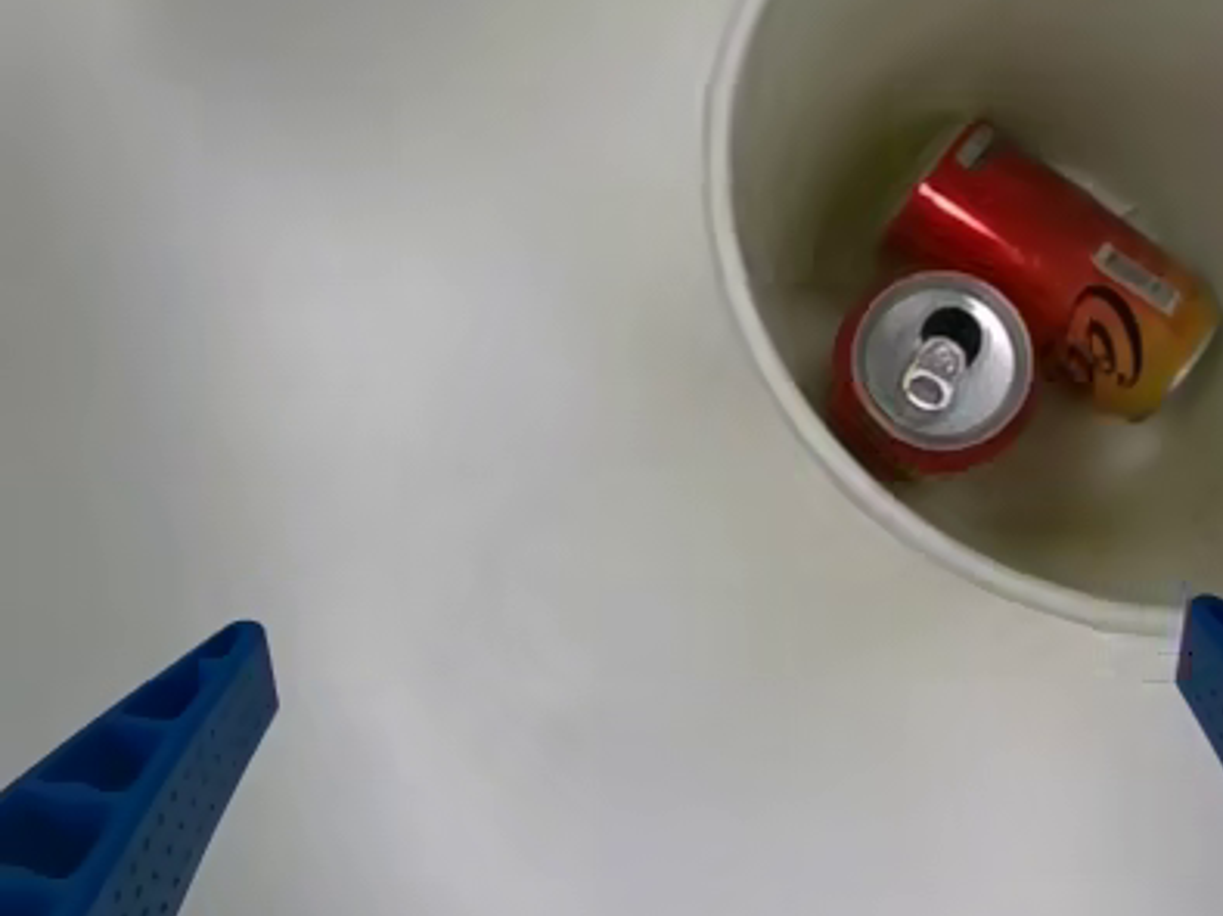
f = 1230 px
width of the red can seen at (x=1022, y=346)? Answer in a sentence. The physical width of the red can seen at (x=1022, y=346) comes out to 2.4 in.
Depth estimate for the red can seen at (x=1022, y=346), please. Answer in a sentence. The red can seen at (x=1022, y=346) is at a depth of 14.3 in.
